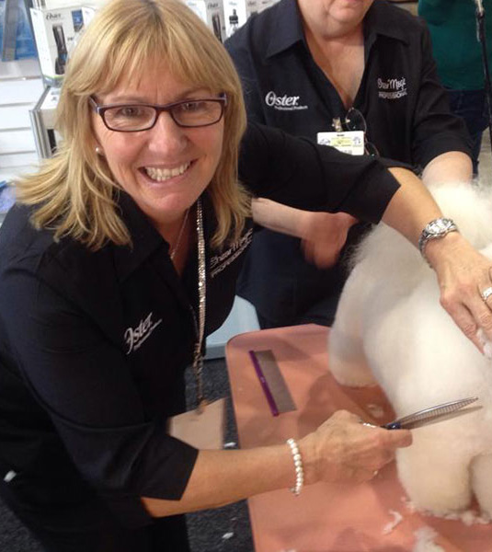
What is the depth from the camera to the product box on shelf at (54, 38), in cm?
158.6
